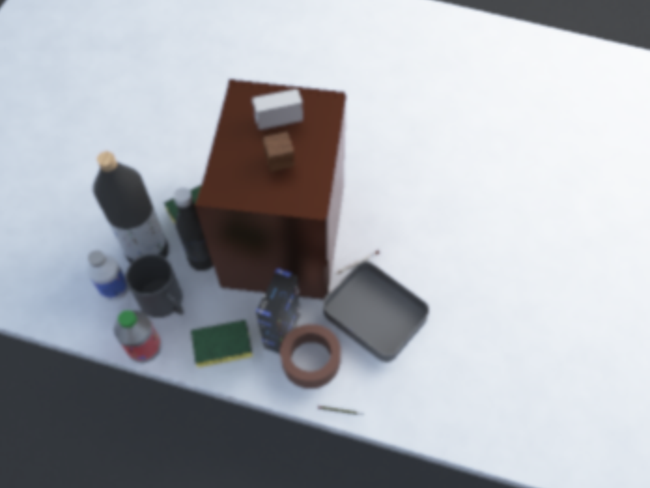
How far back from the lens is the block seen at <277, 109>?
1.22 meters

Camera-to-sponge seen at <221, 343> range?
1.34 meters

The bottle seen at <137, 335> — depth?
1.27 meters

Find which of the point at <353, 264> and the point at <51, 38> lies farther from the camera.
the point at <51, 38>

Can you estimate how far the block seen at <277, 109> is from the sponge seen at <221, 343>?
0.45 meters

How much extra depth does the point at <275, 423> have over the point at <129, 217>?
0.77 meters

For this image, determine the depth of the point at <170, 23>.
1.81 meters

